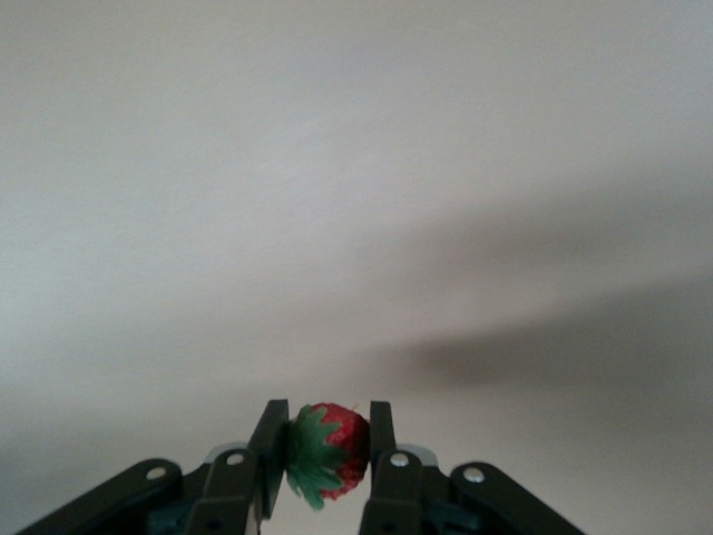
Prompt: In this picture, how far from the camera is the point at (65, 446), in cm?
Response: 31.0 centimetres

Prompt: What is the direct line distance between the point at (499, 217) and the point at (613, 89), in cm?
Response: 8.0 centimetres

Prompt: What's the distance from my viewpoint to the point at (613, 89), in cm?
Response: 20.7 centimetres

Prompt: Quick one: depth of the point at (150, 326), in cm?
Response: 27.9 centimetres

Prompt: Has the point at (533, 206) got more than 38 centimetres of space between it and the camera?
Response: No

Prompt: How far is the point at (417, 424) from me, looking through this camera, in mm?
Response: 256 millimetres

